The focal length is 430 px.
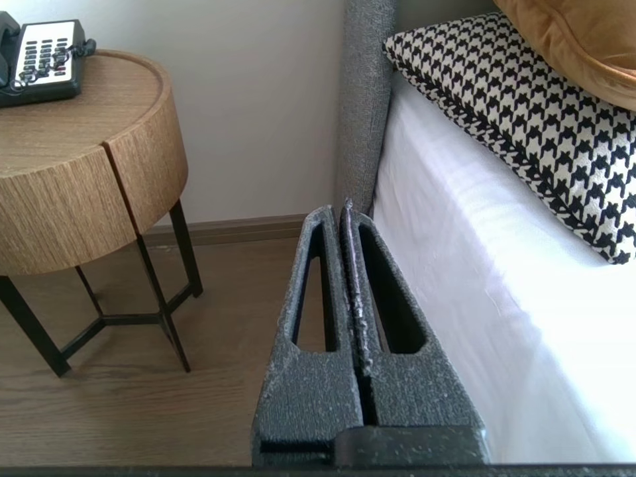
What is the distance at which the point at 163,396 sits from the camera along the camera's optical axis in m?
0.916

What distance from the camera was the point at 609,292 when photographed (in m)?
0.371

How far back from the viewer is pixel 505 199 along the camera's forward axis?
462 millimetres

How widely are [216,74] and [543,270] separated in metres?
0.781

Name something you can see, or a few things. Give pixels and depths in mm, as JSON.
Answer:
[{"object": "bed", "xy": [505, 317], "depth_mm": 406}, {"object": "table", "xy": [42, 199], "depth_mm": 497}, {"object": "checked pillow", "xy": [573, 146], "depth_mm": 409}, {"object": "floor", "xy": [76, 398], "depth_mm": 906}, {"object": "brown pillow", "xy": [619, 47], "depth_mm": 326}, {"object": "phone", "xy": [22, 60], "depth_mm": 617}]

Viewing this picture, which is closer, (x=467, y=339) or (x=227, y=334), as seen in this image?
(x=467, y=339)

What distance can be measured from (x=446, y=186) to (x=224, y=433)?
2.189ft

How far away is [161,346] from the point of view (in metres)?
0.999

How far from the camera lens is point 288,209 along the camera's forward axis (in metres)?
1.249

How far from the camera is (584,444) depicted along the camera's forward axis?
316 mm

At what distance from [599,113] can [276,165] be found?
0.806 metres

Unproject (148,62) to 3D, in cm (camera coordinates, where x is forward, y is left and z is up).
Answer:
(70.8, 28.2, 29.4)

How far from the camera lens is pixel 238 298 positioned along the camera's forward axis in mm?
1101

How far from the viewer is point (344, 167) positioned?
0.874m

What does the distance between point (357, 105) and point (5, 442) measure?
0.952 metres

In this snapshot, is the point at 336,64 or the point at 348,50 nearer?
the point at 348,50

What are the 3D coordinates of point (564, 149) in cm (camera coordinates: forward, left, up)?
(41.0, -23.2, 8.4)
